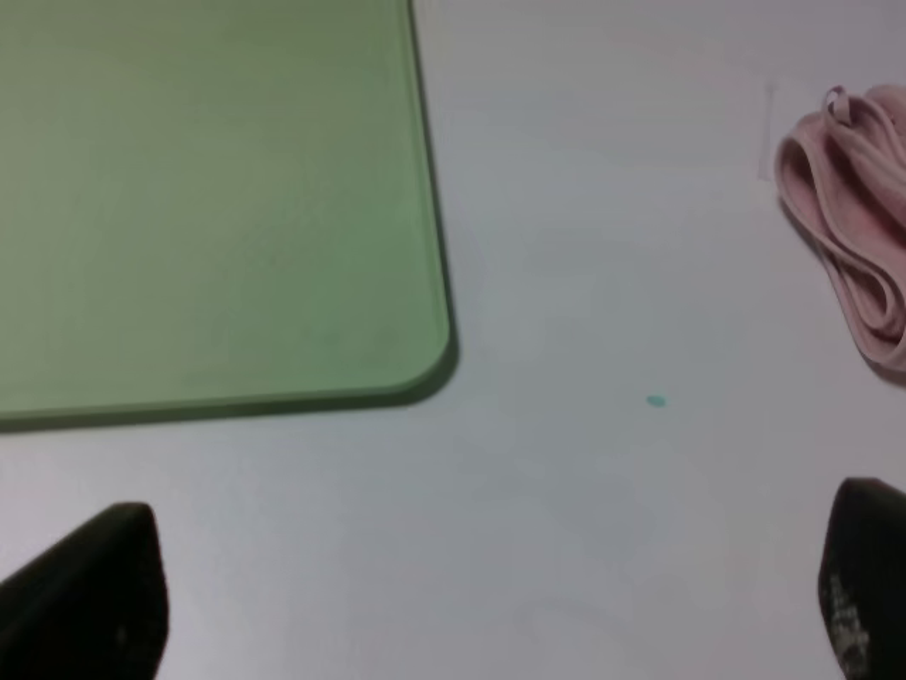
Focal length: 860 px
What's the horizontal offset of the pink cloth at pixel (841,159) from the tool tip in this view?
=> 19.9 cm to the right, approximately.
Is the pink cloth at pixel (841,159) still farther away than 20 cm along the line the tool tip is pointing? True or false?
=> True
